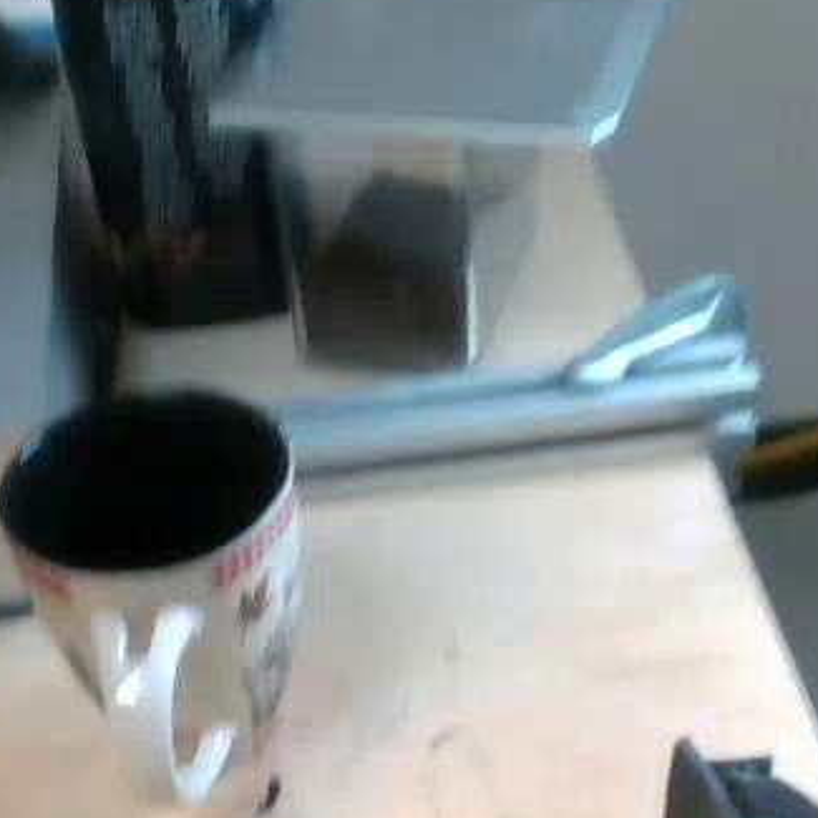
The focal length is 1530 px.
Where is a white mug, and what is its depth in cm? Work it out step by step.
Location: (147, 509)
Edges: (113, 403), (243, 746)
Size in pixels = √((243 - 113)² + (746 - 403)²) = 367 px
Actual size ≈ 10.7 cm
Distance = focal length · actual size / size in pixels = 1530 · 10.7 / 367 = 44.6 cm
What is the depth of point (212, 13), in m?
0.549
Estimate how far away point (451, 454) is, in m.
0.553
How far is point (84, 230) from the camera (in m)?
0.621
